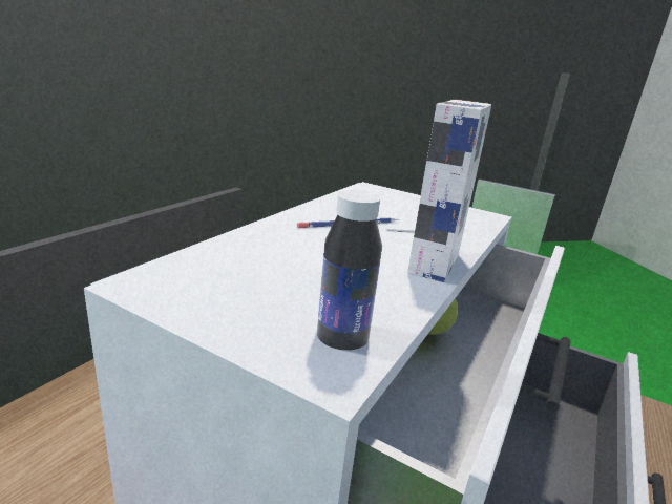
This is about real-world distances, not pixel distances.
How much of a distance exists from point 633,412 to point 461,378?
0.21m

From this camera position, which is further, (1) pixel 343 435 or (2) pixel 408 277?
(2) pixel 408 277

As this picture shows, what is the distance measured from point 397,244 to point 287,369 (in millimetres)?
277

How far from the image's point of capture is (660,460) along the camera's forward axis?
63.3 centimetres

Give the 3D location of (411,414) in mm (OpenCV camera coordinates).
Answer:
(77, 166, 461)

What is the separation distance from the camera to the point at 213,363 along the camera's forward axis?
1.067ft

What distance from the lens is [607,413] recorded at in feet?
2.01

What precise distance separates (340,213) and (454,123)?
6.63 inches

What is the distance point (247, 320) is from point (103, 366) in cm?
15.6

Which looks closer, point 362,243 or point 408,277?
point 362,243

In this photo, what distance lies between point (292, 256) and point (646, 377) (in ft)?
8.43

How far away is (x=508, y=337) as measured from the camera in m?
0.61

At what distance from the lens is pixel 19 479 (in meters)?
0.52

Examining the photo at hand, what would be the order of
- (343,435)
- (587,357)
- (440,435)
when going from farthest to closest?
(587,357) > (440,435) > (343,435)

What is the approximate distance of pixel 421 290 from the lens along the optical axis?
44.3 cm

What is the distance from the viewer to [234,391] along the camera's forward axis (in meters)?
0.32

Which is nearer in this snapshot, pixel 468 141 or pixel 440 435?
pixel 468 141

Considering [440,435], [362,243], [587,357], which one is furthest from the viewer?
[587,357]

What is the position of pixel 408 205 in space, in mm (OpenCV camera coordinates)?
(115, -74, 708)

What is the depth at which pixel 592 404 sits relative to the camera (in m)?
0.69

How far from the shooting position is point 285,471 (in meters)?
0.32

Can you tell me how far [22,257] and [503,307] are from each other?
2.428 feet

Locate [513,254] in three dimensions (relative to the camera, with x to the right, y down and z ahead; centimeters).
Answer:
(26.9, 0.4, 68.1)
